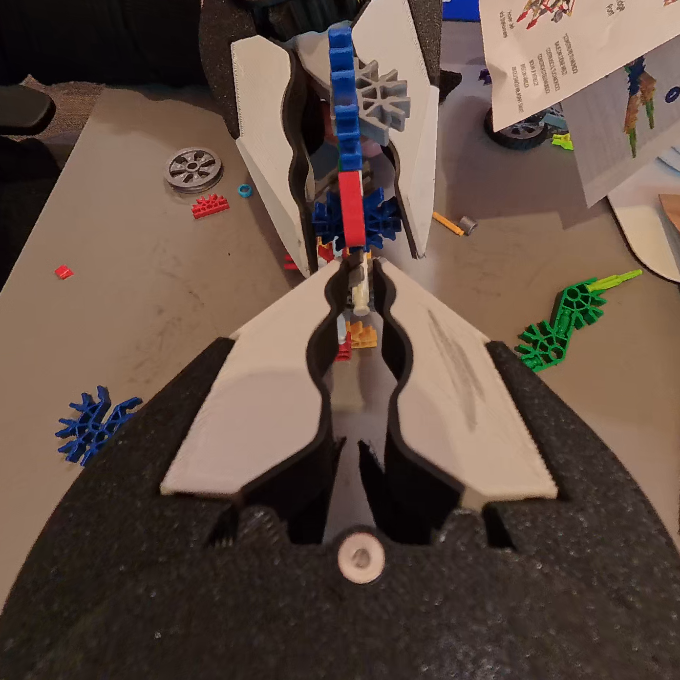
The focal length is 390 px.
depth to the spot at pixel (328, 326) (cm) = 10.1
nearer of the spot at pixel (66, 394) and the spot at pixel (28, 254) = spot at pixel (66, 394)
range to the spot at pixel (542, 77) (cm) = 15.2
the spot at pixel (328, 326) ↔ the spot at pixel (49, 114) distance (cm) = 60.5
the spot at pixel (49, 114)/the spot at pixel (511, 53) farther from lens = spot at pixel (49, 114)
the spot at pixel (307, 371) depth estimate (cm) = 8.8
